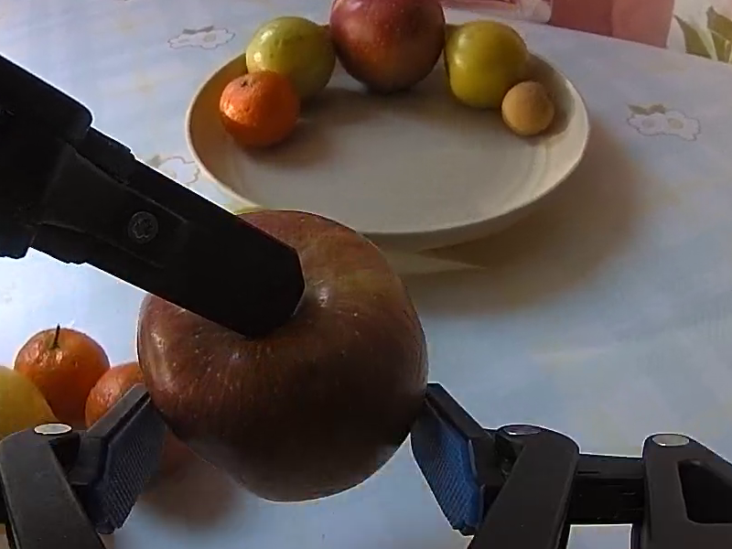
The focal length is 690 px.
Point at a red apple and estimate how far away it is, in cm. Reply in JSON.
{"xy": [306, 408], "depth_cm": 10.9}
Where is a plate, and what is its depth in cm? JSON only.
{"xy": [413, 169], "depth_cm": 32.0}
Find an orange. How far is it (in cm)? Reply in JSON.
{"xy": [261, 102], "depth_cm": 32.8}
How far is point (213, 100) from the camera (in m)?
0.354
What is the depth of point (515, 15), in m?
0.572
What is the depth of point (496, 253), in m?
0.279
